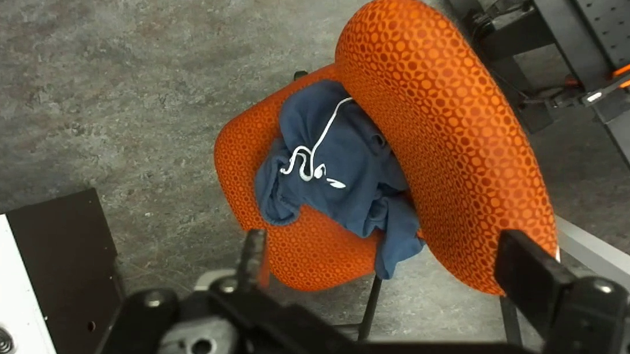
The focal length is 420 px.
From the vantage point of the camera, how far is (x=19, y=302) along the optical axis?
121.3 centimetres

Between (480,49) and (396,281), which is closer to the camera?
(480,49)

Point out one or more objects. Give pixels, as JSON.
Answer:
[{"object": "hoodie", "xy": [352, 158]}, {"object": "orange chair", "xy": [453, 141]}]

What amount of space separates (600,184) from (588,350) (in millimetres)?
1711

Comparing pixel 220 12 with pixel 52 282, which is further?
pixel 220 12

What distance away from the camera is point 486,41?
134.8 cm

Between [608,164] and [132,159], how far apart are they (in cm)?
171.4

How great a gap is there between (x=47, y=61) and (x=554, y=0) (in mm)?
1642

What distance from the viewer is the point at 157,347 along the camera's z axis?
0.294 ft

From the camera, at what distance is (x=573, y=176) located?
1517 millimetres

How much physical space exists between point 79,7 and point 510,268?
1788mm

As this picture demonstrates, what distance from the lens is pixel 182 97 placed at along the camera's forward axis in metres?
1.55

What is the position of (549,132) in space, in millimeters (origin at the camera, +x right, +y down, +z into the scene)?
(805, -151, 1493)

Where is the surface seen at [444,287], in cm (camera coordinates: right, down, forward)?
(47.4, 40.9, 156.2)

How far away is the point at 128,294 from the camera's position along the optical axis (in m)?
1.69

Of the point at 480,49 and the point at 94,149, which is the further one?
the point at 94,149

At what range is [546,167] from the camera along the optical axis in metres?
1.52

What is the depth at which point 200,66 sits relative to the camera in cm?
152.8
